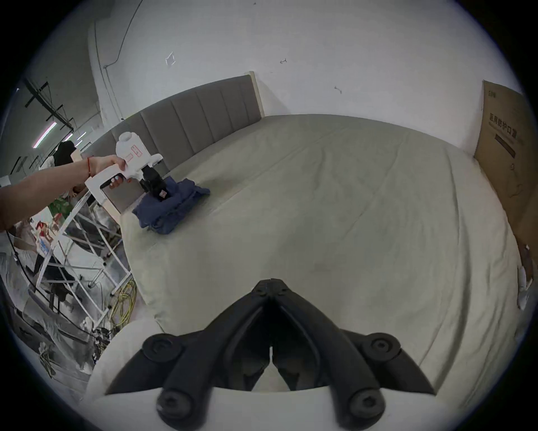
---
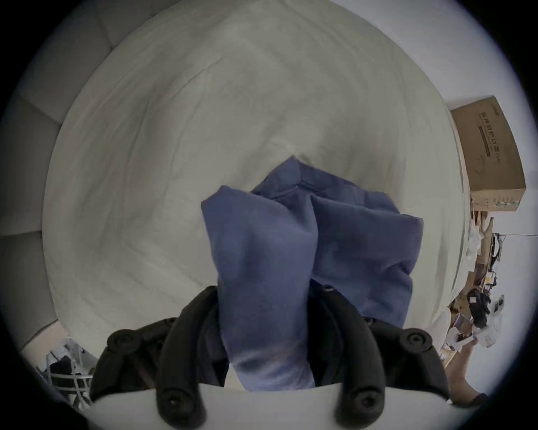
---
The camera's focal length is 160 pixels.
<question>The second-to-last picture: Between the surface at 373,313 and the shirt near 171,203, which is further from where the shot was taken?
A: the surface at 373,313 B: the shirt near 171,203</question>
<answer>B</answer>
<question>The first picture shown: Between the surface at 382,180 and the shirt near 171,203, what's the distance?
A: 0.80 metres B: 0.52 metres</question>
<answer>B</answer>
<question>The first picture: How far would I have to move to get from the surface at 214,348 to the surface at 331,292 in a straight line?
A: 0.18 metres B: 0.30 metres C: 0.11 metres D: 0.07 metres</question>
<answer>A</answer>
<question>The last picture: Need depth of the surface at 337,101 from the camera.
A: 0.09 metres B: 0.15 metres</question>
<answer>B</answer>
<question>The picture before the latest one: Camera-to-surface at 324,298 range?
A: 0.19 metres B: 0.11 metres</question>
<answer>A</answer>
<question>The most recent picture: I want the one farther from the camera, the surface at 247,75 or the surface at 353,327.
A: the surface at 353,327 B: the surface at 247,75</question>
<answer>B</answer>
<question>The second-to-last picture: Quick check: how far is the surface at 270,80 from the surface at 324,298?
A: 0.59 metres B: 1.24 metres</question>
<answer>B</answer>
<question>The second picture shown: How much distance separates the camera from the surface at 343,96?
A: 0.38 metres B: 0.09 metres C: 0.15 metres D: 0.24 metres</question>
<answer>C</answer>
